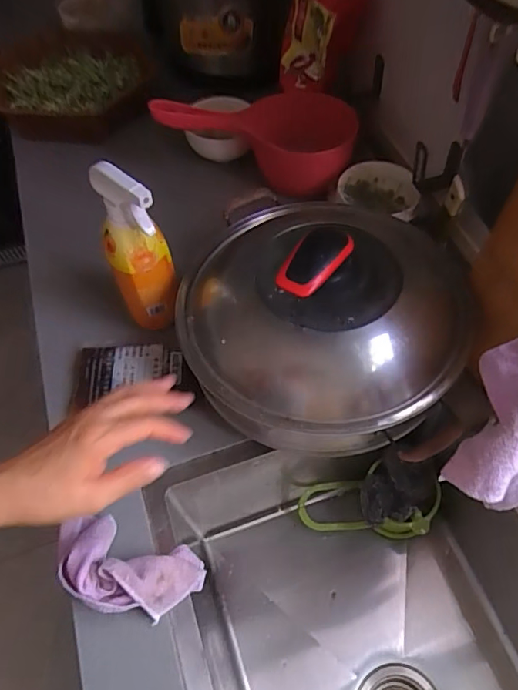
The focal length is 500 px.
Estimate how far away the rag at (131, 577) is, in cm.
49.1
